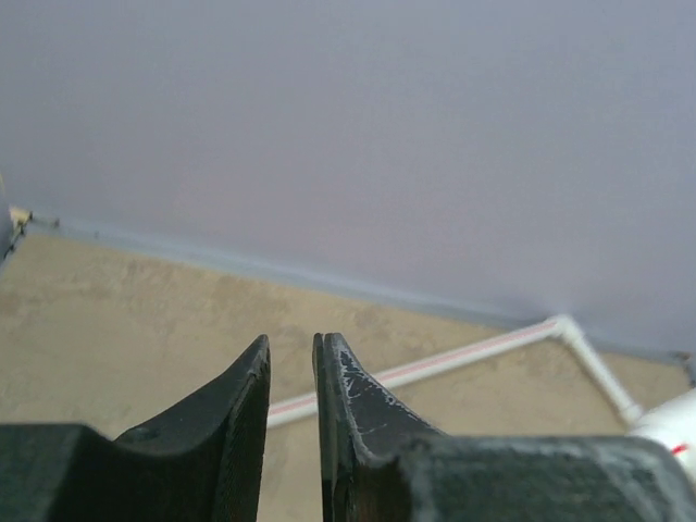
How far away from the viewer does point (136, 44) sit? Reply in plain English. -> The camera is 467 millimetres from point (136, 44).
how about point (570, 253), is it farther than 1400 millimetres from the camera
Answer yes or no. -> no
From where this photo was taken, how far away is point (97, 497)? Reply in plain English. -> Close to 36 millimetres.
Can you tell me whether point (609, 352) or point (228, 399) is closer to the camera? Reply in plain English. -> Point (228, 399).
Looking at this photo, what's the depth of point (297, 210)? Reply in plain English. -> 633 millimetres, roughly.
Distance from camera to point (402, 348): does it exceed 1200 millimetres? Answer yes or no. -> no
